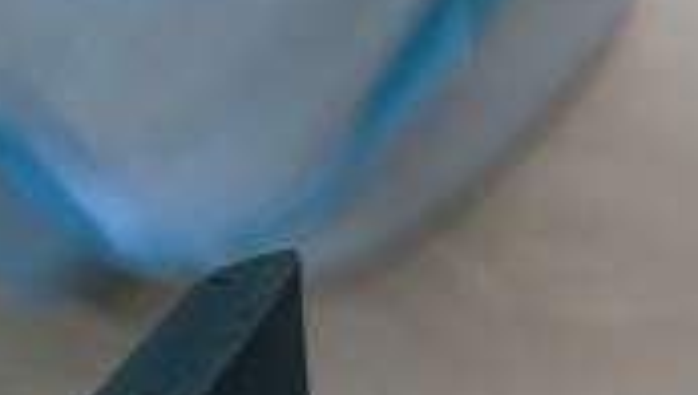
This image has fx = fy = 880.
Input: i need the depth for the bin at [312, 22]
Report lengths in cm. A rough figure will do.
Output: approximately 16cm
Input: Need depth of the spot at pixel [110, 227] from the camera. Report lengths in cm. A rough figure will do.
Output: approximately 20cm
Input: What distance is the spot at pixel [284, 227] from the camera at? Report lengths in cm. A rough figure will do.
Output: approximately 19cm
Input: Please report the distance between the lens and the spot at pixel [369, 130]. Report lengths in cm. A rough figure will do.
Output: approximately 18cm
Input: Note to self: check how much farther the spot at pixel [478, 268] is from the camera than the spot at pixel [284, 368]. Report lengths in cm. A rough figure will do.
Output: approximately 12cm
